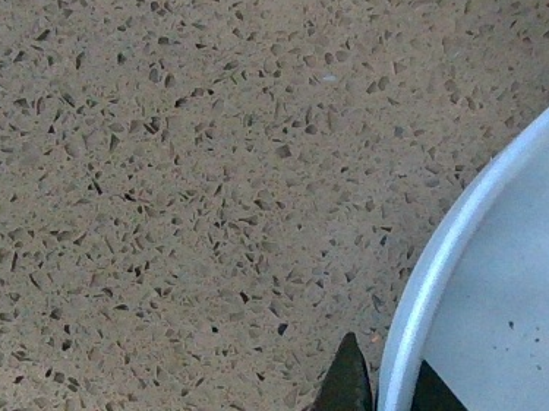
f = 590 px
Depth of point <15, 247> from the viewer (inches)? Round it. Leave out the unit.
5

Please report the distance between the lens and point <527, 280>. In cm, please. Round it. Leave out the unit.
12

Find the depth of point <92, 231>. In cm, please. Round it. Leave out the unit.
13

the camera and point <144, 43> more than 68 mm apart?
Yes.

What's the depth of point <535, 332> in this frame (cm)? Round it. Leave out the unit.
12

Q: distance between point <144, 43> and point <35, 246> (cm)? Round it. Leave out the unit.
5

